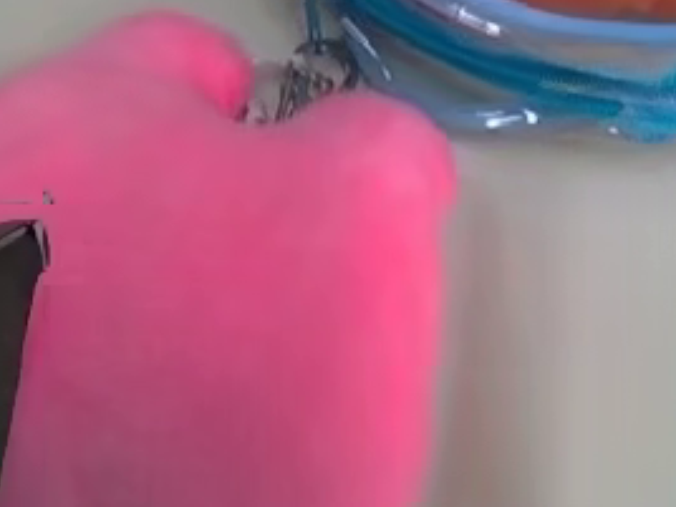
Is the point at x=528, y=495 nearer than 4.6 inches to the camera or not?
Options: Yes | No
No
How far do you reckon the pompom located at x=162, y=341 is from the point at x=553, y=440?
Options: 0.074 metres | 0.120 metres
0.074 metres
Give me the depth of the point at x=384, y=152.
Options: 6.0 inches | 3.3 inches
6.0 inches
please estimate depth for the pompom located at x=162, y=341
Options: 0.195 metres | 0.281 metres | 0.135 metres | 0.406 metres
0.135 metres
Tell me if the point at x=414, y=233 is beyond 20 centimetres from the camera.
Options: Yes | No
No
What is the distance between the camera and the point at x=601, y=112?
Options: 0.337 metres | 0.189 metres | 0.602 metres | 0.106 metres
0.189 metres
